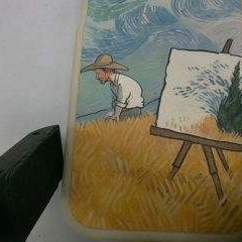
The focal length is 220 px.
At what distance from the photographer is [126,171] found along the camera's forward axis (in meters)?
0.089

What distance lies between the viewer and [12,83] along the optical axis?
11.3cm

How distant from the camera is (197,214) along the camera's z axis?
0.083m

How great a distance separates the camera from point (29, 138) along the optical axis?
0.250ft

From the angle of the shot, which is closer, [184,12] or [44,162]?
[44,162]

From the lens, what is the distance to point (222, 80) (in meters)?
0.092

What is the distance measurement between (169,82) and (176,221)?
57 mm

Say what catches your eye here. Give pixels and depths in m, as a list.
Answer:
- phone case (161, 75): 0.095 m

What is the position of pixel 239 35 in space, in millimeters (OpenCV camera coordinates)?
(54, -39, 96)

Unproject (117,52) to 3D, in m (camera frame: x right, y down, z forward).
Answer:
(-0.001, -0.031, 0.099)

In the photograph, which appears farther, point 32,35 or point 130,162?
point 32,35

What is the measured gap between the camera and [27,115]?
10.9 cm

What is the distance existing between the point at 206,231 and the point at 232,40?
8.3 cm

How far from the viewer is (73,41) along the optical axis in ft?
0.378

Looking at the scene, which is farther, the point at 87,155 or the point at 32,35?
the point at 32,35

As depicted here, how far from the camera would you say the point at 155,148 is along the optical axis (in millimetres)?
89

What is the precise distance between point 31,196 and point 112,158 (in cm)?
3.3

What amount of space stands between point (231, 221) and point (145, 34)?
87 mm
